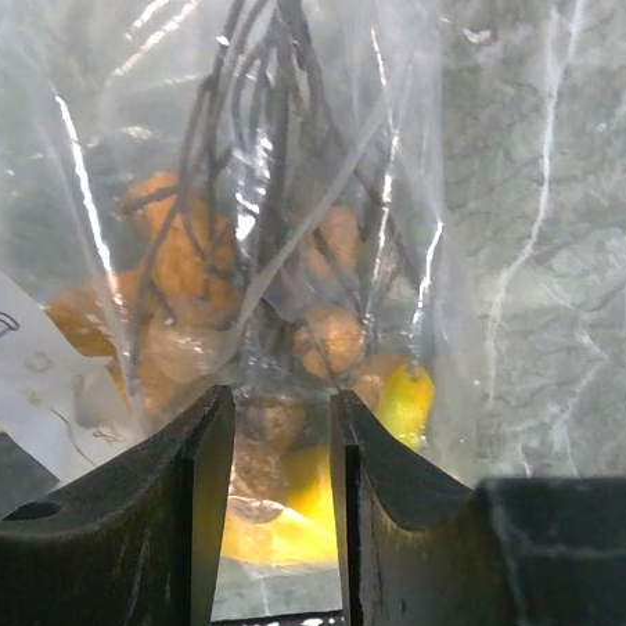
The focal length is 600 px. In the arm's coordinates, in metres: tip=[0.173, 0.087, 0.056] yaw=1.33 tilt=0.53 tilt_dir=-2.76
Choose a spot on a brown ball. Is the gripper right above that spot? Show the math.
Brown ball: at (330, 335)
Where the gripper would land: (310, 360)
Gap right in the picture ≈ 0.004 m
Gap up in the picture ≈ 0.005 m
Picture right, in the arm's axes = (cos(yaw), sin(yaw)) = (cos(1.33), sin(1.33)) = (0.238, 0.971)
Picture up, in the arm's axes = (-sin(yaw), cos(yaw)) = (-0.971, 0.238)
Move = gap right × picture right + gap up × picture up = 0.004 × (0.238, 0.971) + 0.005 × (-0.971, 0.238) = (-0.004, 0.005) m
Target = tip + move = (0.173, 0.087) + (-0.004, 0.005) = (0.169, 0.092) m
Length of the move = √((-0.004)² + 0.005²) = 0.006 m
Lined up (within 0.02 m)? 0.006 < 0.02, so yes
